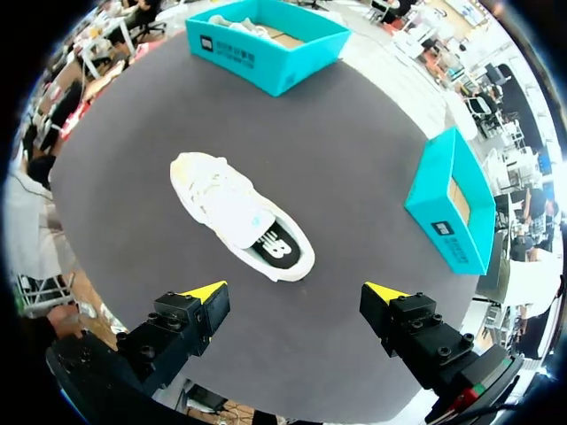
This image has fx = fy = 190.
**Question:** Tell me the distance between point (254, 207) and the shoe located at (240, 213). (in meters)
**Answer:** roughly 0.020 metres

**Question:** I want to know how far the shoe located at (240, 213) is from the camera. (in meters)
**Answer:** roughly 0.231 metres

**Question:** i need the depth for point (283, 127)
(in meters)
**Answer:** roughly 0.367 metres

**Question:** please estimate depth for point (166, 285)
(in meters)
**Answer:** roughly 0.276 metres

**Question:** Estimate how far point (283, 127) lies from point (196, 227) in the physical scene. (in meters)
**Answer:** roughly 0.269 metres

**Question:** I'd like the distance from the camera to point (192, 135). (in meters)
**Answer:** roughly 0.319 metres

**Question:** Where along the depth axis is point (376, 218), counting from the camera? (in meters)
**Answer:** roughly 0.395 metres

